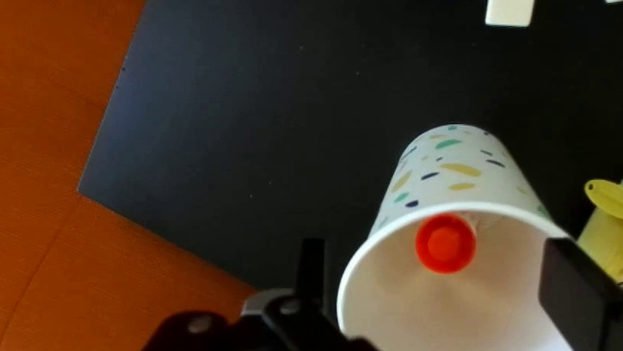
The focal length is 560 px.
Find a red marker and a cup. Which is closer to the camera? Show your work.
Red marker: at (444, 236), depth ≈ 17.3 cm
Cup: at (458, 325), depth ≈ 23.8 cm
Depths: 17.3 < 23.8
Closer to the camera: red marker
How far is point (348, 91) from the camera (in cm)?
27.1
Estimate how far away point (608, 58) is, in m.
0.247
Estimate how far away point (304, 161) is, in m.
0.292
